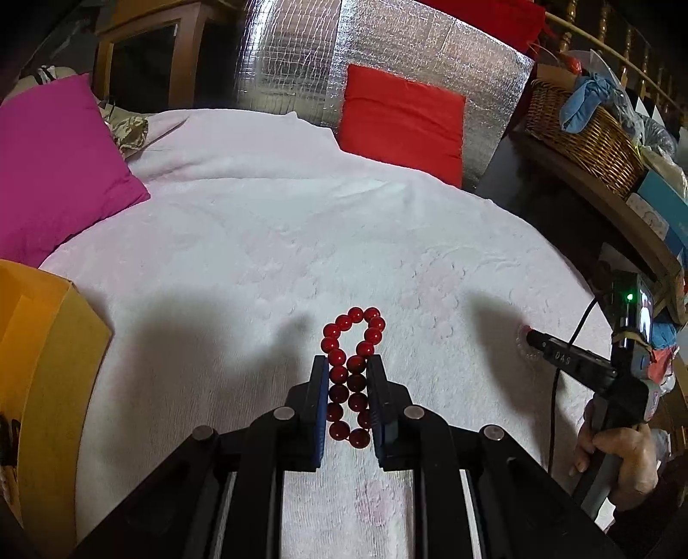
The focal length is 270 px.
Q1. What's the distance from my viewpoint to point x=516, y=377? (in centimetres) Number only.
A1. 21.5

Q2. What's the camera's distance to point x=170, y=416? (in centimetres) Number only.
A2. 13.1

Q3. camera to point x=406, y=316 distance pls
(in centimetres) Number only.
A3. 24.3

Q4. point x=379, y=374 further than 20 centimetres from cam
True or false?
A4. False

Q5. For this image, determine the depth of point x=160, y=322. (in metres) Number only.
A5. 0.175

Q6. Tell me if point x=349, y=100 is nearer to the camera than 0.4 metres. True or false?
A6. False

